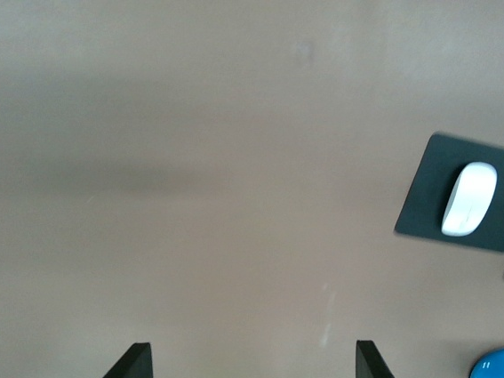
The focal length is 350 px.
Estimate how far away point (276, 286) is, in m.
0.561
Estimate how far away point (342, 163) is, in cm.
47.9
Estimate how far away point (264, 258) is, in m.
0.536
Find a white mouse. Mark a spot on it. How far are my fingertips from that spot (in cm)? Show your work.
Where the fingertips would meet: at (255, 347), depth: about 16.4 cm
White mouse: at (475, 186), depth: about 48.4 cm
Forward = object depth - fingertip depth = 48.4 - 16.4 = 32.0 cm
Right of the fingertips: about 29.0 cm
Down from the fingertips: about -10.6 cm
Total distance = sqrt(forward^2 + right^2 + down^2) = sqrt(32.0^2 + 29.0^2 + (-10.6)^2) = 44.5 cm
